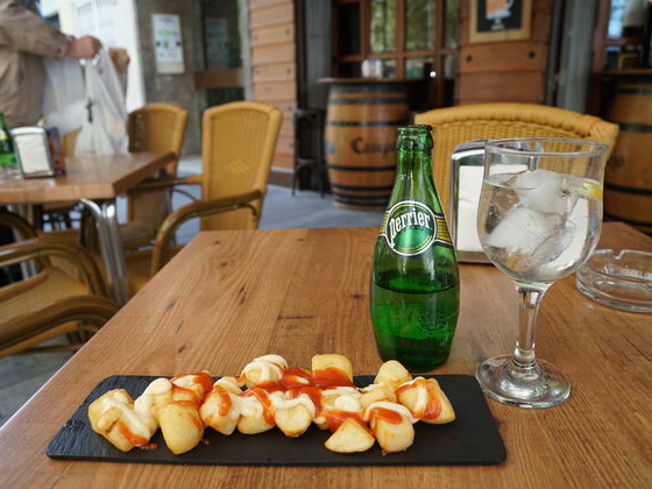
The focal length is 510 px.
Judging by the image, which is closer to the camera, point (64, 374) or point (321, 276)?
point (64, 374)

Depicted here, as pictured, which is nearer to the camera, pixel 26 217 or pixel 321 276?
pixel 321 276

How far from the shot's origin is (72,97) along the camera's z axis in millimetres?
2385

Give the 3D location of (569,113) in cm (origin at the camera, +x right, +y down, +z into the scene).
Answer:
(53, -28, 112)

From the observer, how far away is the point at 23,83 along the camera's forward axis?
2.17 meters

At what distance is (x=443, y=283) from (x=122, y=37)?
29.5ft

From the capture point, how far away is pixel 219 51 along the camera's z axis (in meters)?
8.62

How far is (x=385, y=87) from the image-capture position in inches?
155

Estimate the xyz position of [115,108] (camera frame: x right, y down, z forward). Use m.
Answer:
(-1.00, -0.65, 2.44)

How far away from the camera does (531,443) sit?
41 centimetres

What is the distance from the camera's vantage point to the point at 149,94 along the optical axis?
7.97 meters

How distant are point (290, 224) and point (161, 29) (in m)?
5.41

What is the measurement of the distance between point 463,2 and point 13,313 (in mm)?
3425

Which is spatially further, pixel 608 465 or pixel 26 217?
pixel 26 217

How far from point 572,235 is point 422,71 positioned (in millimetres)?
4357

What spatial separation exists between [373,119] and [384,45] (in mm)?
1121

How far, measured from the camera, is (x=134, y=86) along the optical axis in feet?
26.8

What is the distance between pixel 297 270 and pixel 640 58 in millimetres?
3397

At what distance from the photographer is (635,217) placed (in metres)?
2.59

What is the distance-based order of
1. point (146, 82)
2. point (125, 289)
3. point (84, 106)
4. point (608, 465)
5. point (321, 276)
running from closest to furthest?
point (608, 465) < point (321, 276) < point (125, 289) < point (84, 106) < point (146, 82)

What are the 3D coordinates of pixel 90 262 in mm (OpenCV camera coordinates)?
(-611, 47, 1323)

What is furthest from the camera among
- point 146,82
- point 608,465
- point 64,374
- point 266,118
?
point 146,82

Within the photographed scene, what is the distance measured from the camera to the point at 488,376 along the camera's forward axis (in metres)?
0.51
